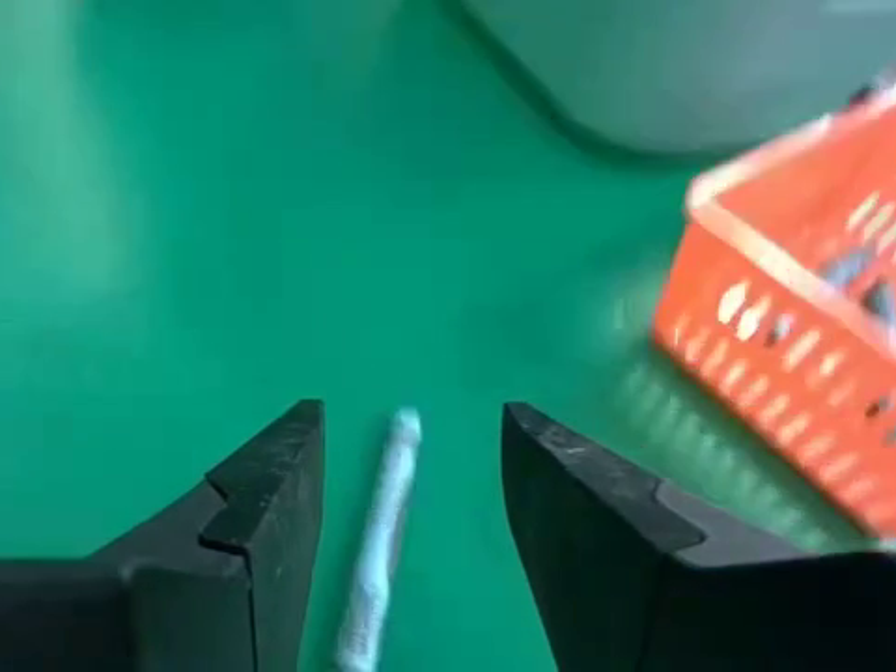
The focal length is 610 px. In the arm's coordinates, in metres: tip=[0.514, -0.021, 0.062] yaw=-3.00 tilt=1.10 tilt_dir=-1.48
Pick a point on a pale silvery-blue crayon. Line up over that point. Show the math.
Pale silvery-blue crayon: at (381, 542)
Where the gripper would land: (395, 551)
Offset right in the picture ≈ -0.003 m
Offset up in the picture ≈ 0.001 m
Picture right, in the arm's axes = (cos(yaw), sin(yaw)) = (cos(-3.00), sin(-3.00)) = (-0.990, -0.141)
Picture up, in the arm's axes = (-sin(yaw), cos(yaw)) = (0.141, -0.990)
Move = offset right * picture right + offset up * picture up = -0.003 * (-0.990, -0.141) + 0.001 * (0.141, -0.990) = (0.003, -0.001) m
Goal = tip + move = (0.514, -0.021) + (0.003, -0.001) = (0.517, -0.022) m
Length of the move = sqrt(0.003^2 + (-0.001)^2) = 0.003 m
Lined up before the move (within 0.02 m)? 0.003 < 0.02, so yes
